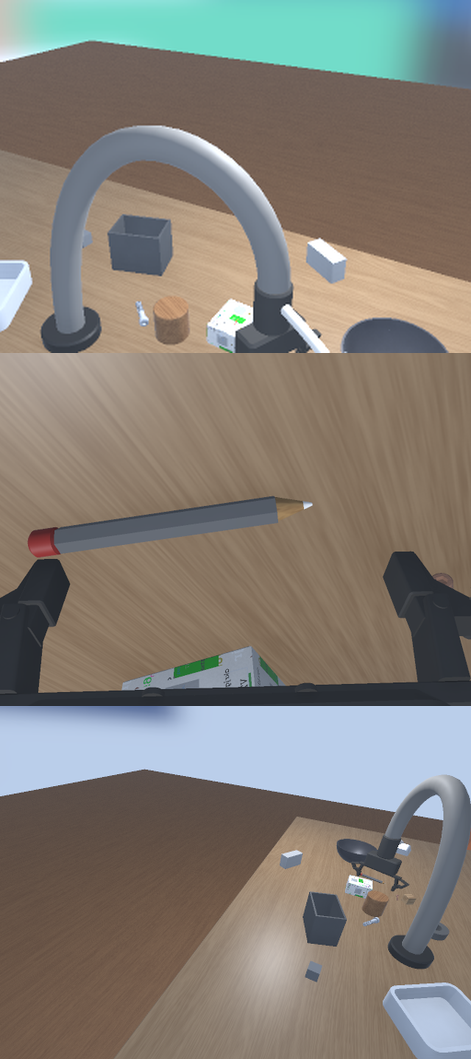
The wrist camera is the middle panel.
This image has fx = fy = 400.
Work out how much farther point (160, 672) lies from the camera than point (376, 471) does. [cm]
~7.5 cm.
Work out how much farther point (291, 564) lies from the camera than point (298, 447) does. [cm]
~3.4 cm.
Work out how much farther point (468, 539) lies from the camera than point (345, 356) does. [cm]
~4.5 cm.
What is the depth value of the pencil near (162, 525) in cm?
~11.6 cm.
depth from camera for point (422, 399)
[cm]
~10.0 cm.
